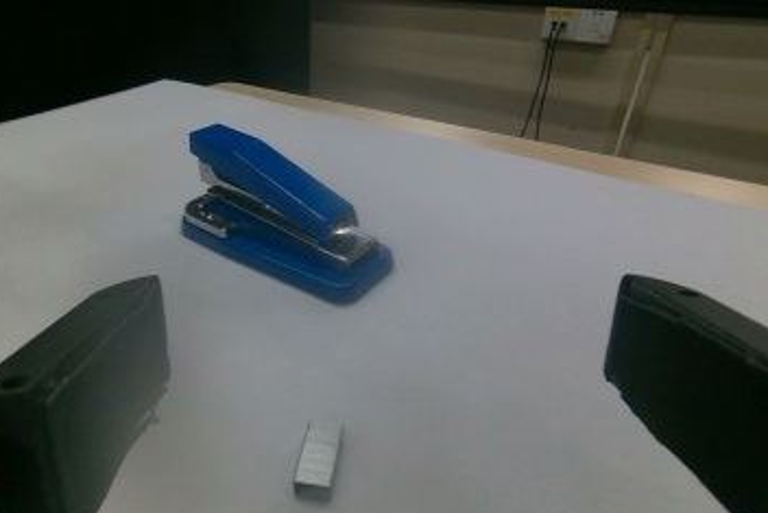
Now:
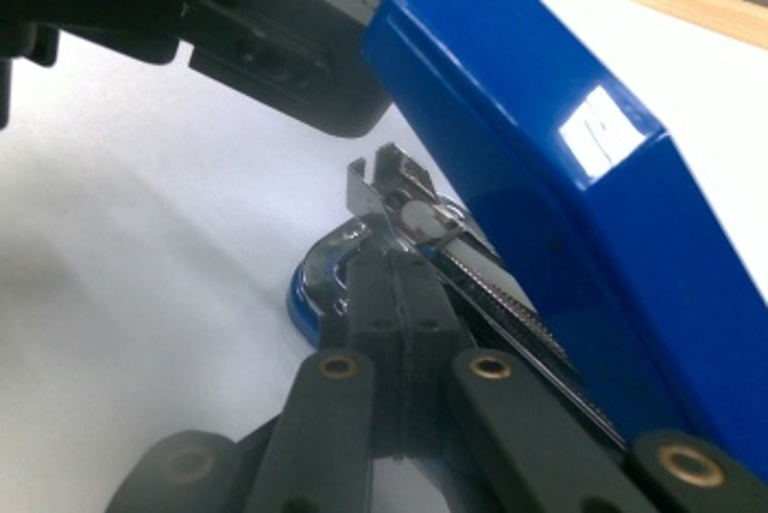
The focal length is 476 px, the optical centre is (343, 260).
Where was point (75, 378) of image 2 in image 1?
[83, 263]
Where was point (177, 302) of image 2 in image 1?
[129, 238]
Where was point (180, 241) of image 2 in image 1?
[128, 221]
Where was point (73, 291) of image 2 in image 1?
[76, 241]
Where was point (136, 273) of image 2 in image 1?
[107, 233]
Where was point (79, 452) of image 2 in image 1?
[89, 280]
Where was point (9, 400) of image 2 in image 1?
[52, 273]
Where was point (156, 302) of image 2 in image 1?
[118, 239]
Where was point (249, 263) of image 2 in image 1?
[163, 223]
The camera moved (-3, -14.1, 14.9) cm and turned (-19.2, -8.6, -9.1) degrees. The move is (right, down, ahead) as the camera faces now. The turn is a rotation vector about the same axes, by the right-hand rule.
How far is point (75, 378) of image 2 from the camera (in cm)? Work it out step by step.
Same point in image 1: (83, 263)
Lens distortion: small
Without the rotation = (83, 263) rotated by (19.2, 8.6, 9.1) degrees = (171, 67)
Shift in y = 67 - 378 = -311 px
Pixels from centre = 67 - 260 = -193 px
Depth = (focal length * move down - pixels from centre * move ahead) / shift = (476 * (-14.1) - (-193) * 14.9) / (-311) = (-6711.6 - (-2875.7)) / (-311) = -3835.9 / (-311) = 12.3 cm
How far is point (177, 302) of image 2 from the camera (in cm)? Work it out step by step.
Same point in image 1: (129, 238)
Lens distortion: small
Without the rotation = (129, 238) rotated by (19.2, 8.6, 9.1) degrees = (215, 45)
Shift in y = 45 - 302 = -257 px
Pixels from centre = 45 - 260 = -215 px
Depth = (focal length * move down - pixels from centre * move ahead) / shift = (476 * (-14.1) - (-215) * 14.9) / (-257) = (-6711.6 - (-3203.5)) / (-257) = -3508.1 / (-257) = 13.7 cm
